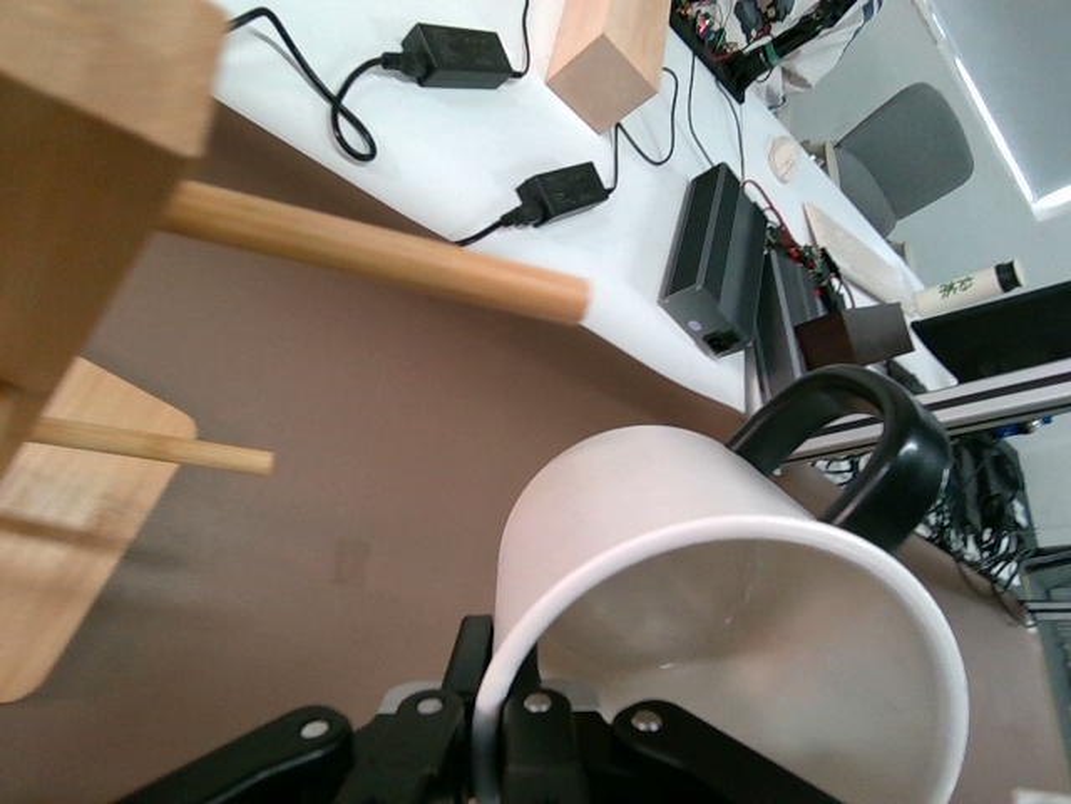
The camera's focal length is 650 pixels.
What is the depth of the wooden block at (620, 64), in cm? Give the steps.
Real span ≈ 12.7 cm
Opposite edges: (550, 54), (661, 71)
Span in pixels = √((661 − 550)² + (71 − 54)²) = 112 px
Distance = focal length × real span ÷ span in pixels = 650 × 12.7 ÷ 112 = 73.7 cm
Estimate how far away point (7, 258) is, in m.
0.102
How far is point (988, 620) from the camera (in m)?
1.339
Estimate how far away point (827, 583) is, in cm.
15.4
